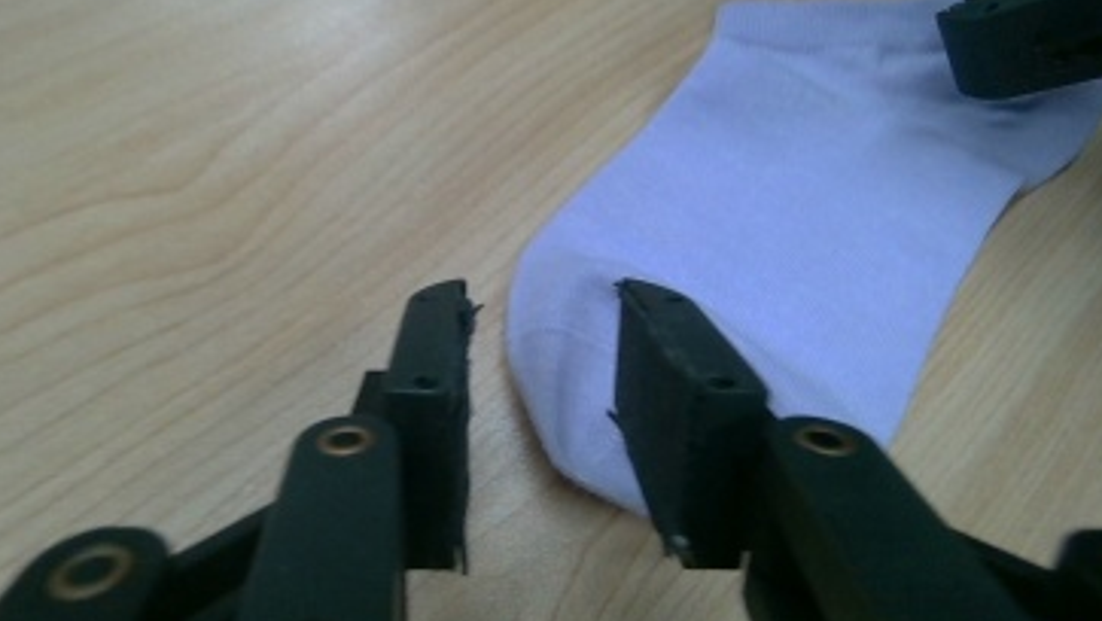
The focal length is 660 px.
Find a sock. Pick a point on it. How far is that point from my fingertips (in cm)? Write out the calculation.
Where the fingertips would meet: at (531, 342), depth ≈ 11.4 cm
Sock: at (799, 199), depth ≈ 16.1 cm
Ahead = object depth - fingertip depth = 16.1 - 11.4 = 4.7 cm
Right of the fingertips ≈ 7.0 cm
Down from the fingertips ≈ -3.2 cm
Distance = √(ahead² + right² + down²) = √(4.7² + 7.0² + (-3.2)²) = 9.0 cm
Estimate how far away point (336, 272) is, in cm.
14.9
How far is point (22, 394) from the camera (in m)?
0.131
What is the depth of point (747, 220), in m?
0.158
